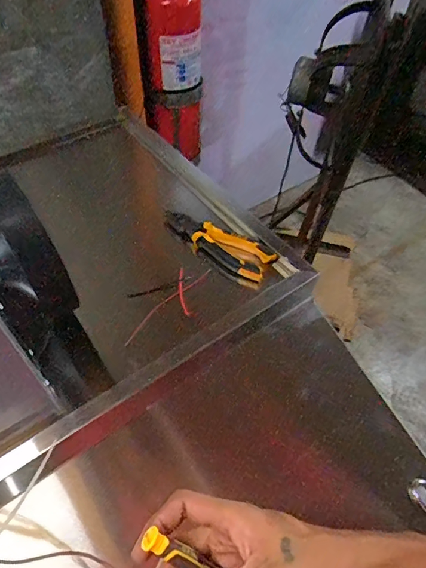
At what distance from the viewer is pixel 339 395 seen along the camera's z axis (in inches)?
21.83

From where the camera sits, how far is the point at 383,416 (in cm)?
53.5

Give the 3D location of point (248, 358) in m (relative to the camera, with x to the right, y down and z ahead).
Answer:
(0.051, 0.107, 0.596)

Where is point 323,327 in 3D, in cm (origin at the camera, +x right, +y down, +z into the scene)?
(14.7, 5.7, 55.4)

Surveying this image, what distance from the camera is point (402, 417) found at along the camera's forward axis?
5.462 feet

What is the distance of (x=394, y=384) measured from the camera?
1694mm

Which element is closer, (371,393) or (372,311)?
(371,393)

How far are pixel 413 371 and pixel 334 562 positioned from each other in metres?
1.587

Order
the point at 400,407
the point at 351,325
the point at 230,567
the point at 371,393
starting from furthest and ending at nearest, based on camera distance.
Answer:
the point at 351,325, the point at 400,407, the point at 371,393, the point at 230,567

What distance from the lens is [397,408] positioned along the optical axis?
1.675 metres

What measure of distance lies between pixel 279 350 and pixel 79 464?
33.6cm

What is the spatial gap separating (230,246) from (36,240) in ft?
0.904

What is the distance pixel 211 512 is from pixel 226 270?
312 millimetres

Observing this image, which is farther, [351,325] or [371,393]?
[351,325]

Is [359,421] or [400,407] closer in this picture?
[359,421]

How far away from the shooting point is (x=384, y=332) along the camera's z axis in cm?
177.3

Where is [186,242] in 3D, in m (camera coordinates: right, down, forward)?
(-0.037, -0.059, 0.584)

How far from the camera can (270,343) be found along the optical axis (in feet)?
1.884

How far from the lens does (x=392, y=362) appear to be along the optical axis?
1.714 metres

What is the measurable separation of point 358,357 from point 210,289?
1.446 m

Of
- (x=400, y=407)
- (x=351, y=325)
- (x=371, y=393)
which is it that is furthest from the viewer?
(x=351, y=325)

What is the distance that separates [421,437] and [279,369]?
1.315 meters

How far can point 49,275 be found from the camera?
0.378 m
